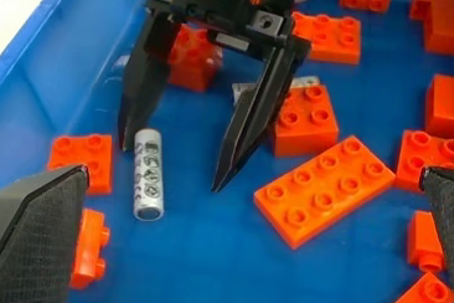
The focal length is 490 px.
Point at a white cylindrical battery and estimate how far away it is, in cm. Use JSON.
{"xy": [149, 174], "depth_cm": 22.7}
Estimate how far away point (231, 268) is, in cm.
21.0
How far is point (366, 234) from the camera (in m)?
0.216
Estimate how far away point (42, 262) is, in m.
0.076
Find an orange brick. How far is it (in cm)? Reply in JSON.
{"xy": [339, 180], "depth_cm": 22.4}
